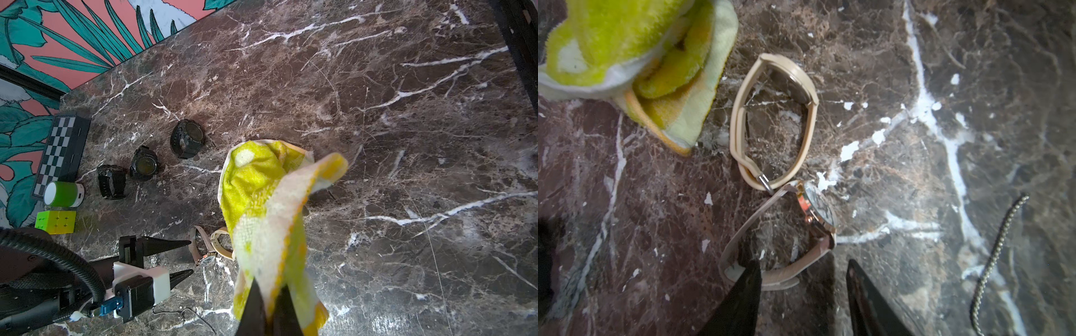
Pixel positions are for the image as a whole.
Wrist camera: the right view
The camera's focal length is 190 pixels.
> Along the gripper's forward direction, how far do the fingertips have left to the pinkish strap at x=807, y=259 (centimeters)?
1.3 cm
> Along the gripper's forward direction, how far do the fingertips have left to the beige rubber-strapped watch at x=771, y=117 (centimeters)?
6.9 cm
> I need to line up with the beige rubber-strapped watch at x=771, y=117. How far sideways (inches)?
left by 0.9 in
